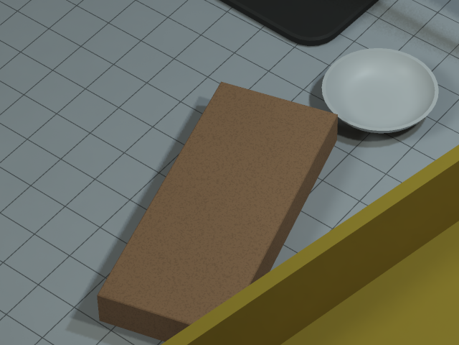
Measure how far the box near (x=219, y=211) and the bowl near (x=380, y=90) are from each other. A rough figure will do. Don't use digits.
Answer:
twenty centimetres
Quick check: the bowl near (x=380, y=90) wider than 7 centimetres?
Answer:
yep
I'm about to grab the box near (x=219, y=211). How wide is it? A rough figure will do. Don't use digits.
Answer:
ten centimetres
